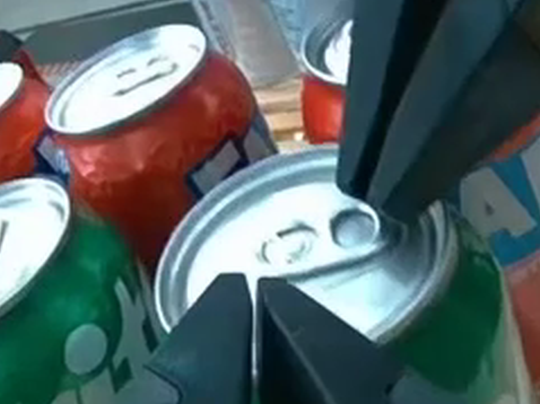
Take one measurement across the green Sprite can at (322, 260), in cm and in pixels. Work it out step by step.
Actual span ~ 6.2 cm
Opposite edges: (184, 220), (509, 314)
Span in the image = sqrt((509 - 184)**2 + (314 - 220)**2) = 338 px
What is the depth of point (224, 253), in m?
0.14
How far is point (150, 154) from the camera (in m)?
0.20
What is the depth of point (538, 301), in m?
0.19
